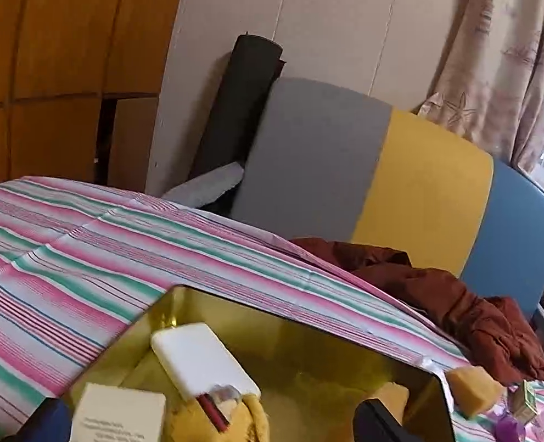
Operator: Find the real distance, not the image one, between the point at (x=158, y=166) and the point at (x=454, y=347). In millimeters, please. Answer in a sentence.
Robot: The estimated distance from the point at (x=454, y=347) to the point at (x=158, y=166) is 1352 mm.
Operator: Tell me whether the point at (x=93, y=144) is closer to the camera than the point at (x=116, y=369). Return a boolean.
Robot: false
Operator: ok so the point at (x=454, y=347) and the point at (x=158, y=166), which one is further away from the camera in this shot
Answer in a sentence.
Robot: Between the point at (x=454, y=347) and the point at (x=158, y=166), the one lying at greater depth is the point at (x=158, y=166).
